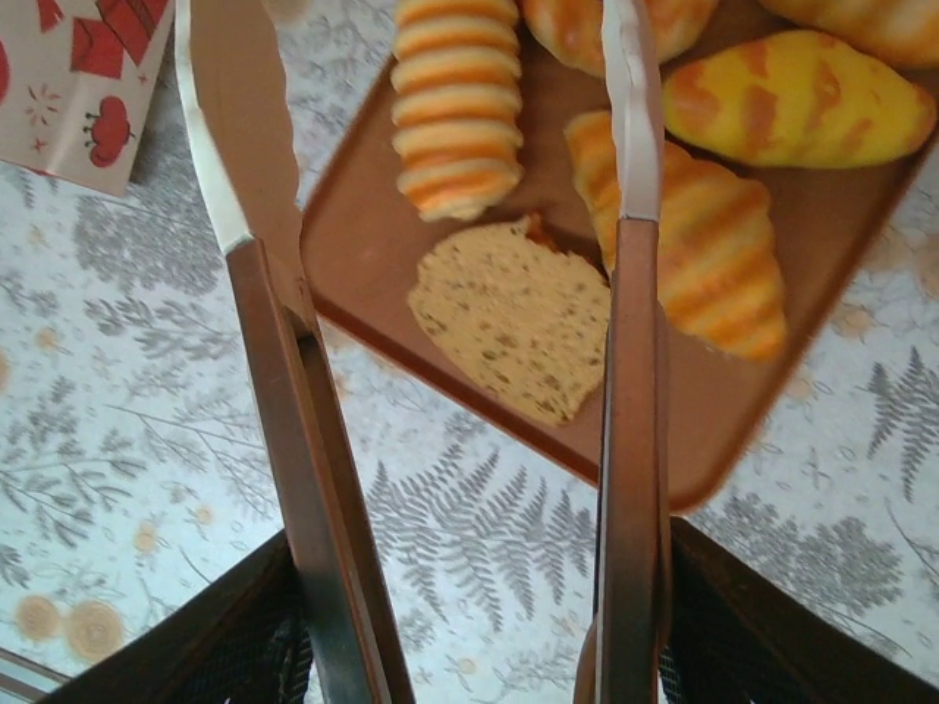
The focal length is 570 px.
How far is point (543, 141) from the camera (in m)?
0.310
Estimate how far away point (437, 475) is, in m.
0.320
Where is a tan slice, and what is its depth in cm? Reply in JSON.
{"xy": [514, 308], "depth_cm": 29.0}
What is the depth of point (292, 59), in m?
0.338
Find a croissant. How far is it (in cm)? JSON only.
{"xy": [458, 72], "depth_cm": 28.0}
